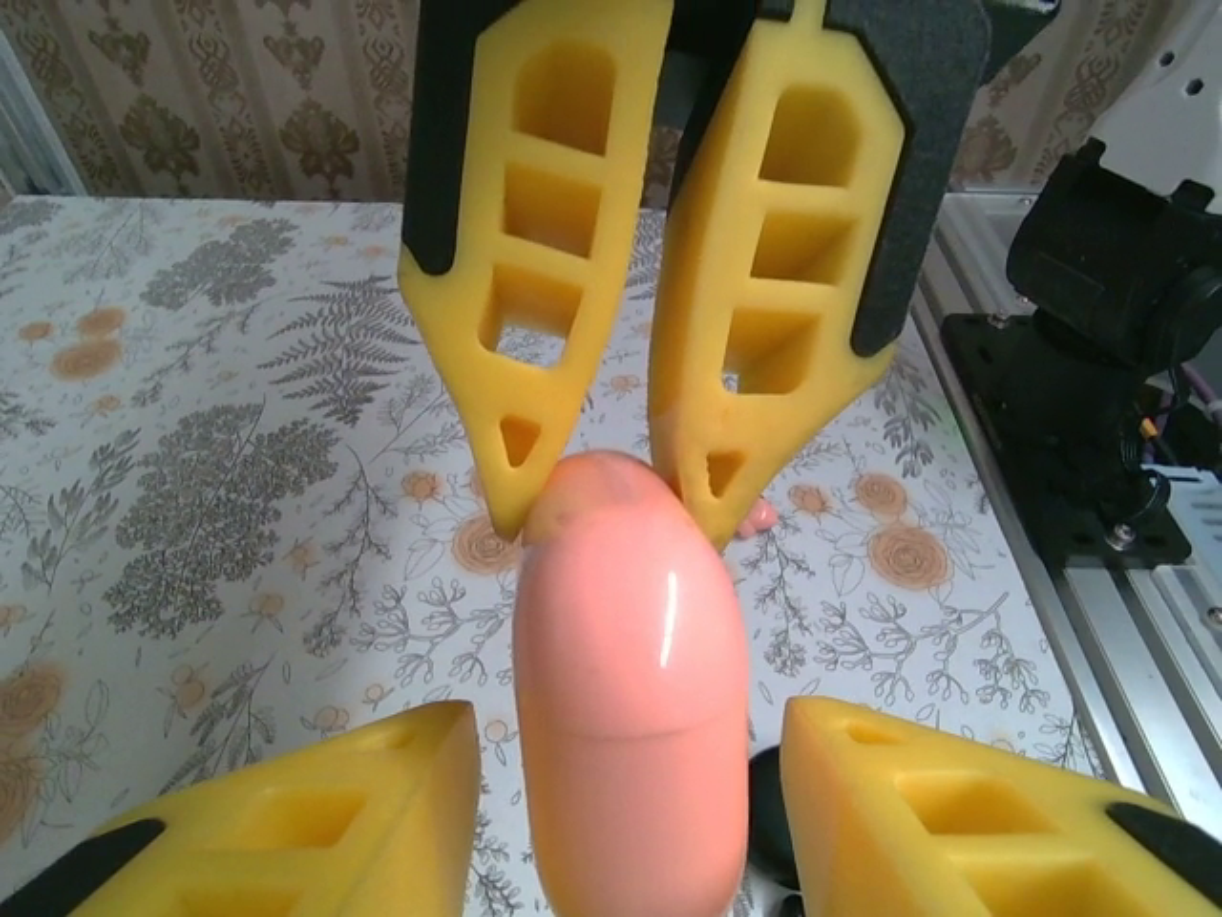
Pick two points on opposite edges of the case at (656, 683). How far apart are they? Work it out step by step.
Real size: about 2.4 cm
Endpoints: (514, 683), (747, 683)
Size in the image = 747 - 514 = 233 px
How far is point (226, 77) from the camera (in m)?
0.60
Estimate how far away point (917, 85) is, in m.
0.08
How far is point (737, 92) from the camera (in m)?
0.08
